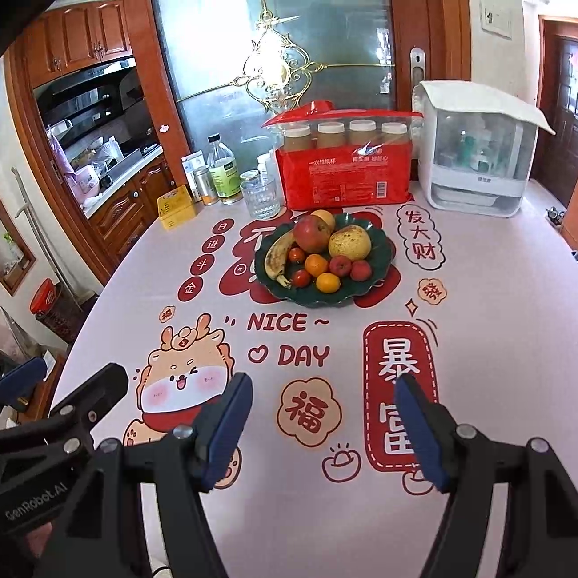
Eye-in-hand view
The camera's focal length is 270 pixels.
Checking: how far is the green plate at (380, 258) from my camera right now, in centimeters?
Around 43.5 centimeters.
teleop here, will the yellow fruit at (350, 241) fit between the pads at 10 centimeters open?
Yes.
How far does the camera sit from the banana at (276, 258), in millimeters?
Around 434 millimeters.
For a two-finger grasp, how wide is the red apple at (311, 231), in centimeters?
Around 6.7 centimeters.
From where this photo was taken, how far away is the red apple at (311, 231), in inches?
Around 16.8 inches.
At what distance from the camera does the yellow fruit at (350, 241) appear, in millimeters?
Around 410 millimeters.
